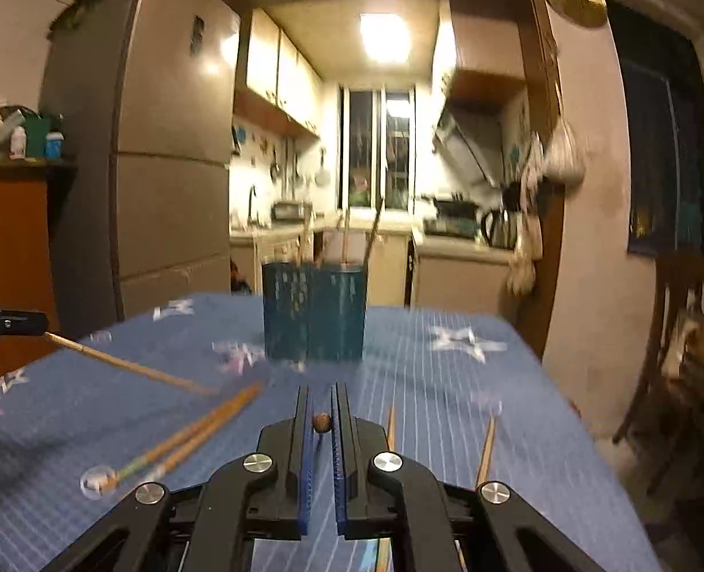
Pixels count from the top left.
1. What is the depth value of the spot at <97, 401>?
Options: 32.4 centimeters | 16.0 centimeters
32.4 centimeters
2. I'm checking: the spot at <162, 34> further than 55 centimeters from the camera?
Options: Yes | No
Yes
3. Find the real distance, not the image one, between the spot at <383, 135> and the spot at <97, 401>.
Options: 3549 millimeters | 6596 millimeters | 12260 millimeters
3549 millimeters
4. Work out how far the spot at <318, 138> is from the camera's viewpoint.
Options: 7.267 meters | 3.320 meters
3.320 meters
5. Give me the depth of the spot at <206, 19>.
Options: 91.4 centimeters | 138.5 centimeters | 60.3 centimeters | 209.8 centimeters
91.4 centimeters
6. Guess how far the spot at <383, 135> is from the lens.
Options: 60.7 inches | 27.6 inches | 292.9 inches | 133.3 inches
133.3 inches
